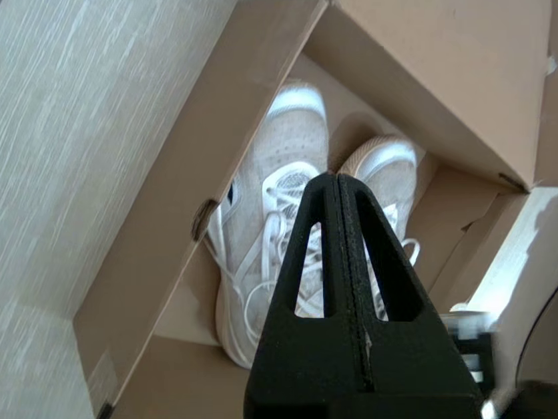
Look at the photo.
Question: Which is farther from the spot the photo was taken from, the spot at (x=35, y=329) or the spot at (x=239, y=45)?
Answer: The spot at (x=35, y=329)

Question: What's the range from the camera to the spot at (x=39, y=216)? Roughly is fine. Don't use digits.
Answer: Thirty-two centimetres

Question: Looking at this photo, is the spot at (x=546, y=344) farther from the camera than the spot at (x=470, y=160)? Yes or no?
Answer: Yes

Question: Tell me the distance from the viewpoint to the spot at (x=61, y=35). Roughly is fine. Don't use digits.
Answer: Twenty-eight centimetres

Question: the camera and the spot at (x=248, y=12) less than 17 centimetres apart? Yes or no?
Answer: No

